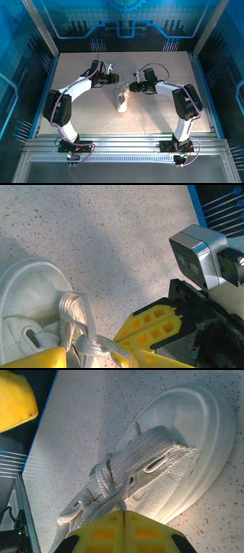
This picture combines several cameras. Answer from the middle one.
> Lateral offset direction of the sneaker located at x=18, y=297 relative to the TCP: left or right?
left
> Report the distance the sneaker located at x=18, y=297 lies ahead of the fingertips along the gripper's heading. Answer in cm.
7.3
